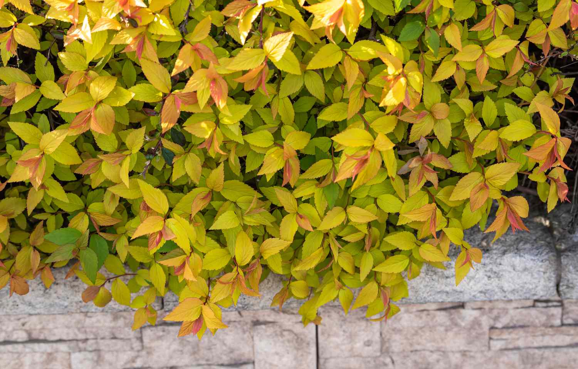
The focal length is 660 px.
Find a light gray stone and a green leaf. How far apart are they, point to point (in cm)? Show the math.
Light gray stone: at (495, 269), depth ≈ 70.1 cm
Green leaf: at (518, 130), depth ≈ 55.9 cm
Difference across the image ≈ 13.8 cm
Depth difference = 70.1 − 55.9 = 14.2 cm
Straight-line distance = √(difference across the image² + depth difference²) = √(13.8² + 14.2²) = 19.8 cm
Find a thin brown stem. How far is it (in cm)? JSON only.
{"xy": [261, 26], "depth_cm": 51.3}
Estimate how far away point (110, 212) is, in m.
0.596
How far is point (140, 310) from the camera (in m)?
0.654
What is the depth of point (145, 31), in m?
0.504
